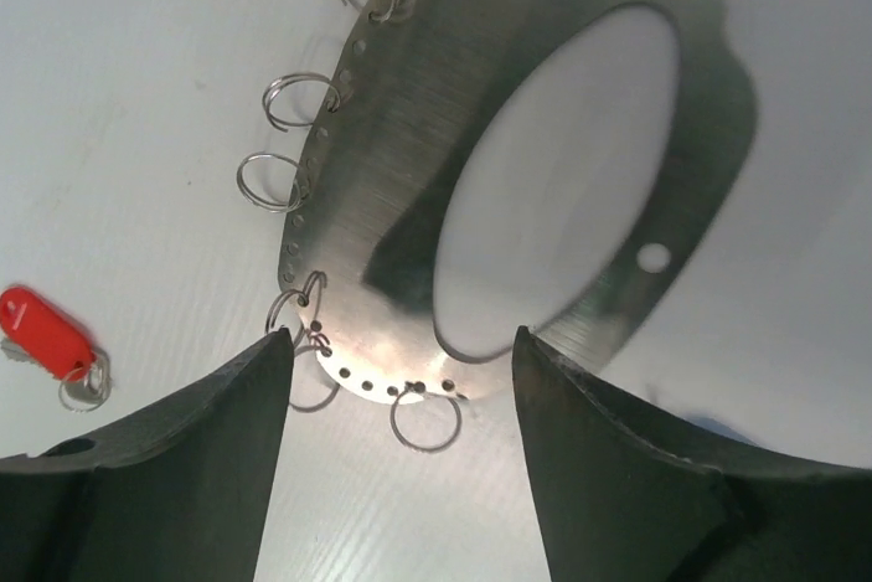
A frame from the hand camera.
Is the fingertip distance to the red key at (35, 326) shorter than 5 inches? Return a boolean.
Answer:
false
